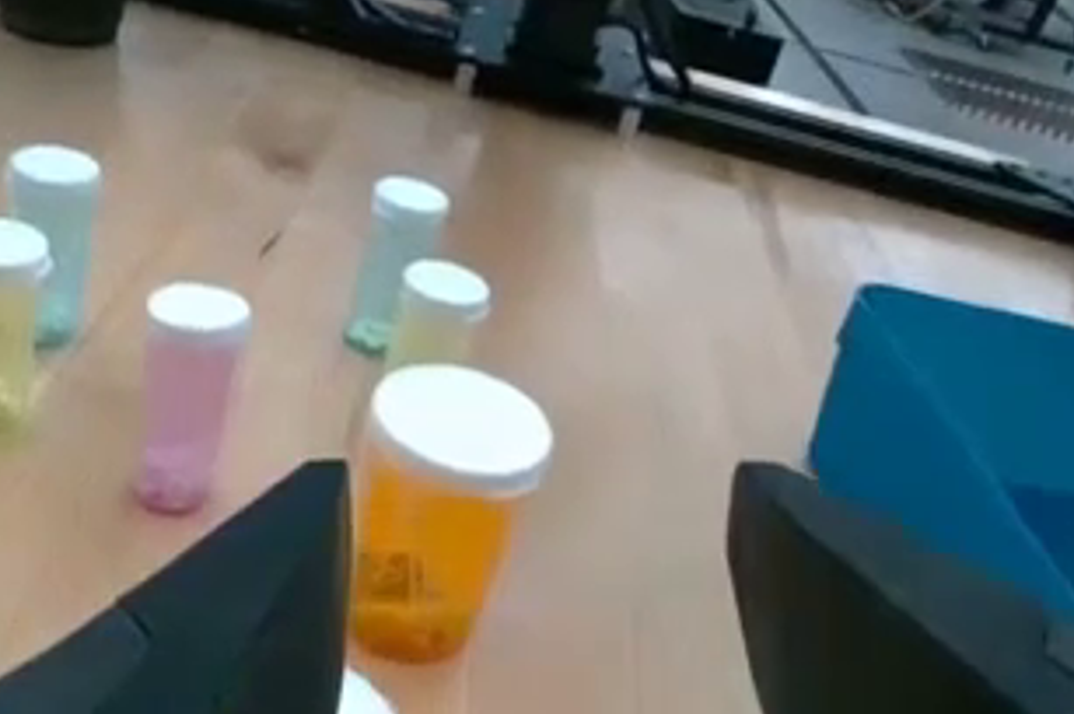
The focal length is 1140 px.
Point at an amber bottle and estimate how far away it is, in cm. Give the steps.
Location: (446, 516)
Endpoints: (371, 652), (482, 373)
Apparent size = sqrt((482 - 371)^2 + (652 - 373)^2) = 300 px
Physical size ≈ 7.8 cm
Depth = focal length * physical size / apparent size = 1140 * 7.8 / 300 = 29.6 cm
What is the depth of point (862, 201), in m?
0.715
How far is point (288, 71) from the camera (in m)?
0.672
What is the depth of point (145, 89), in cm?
59.6
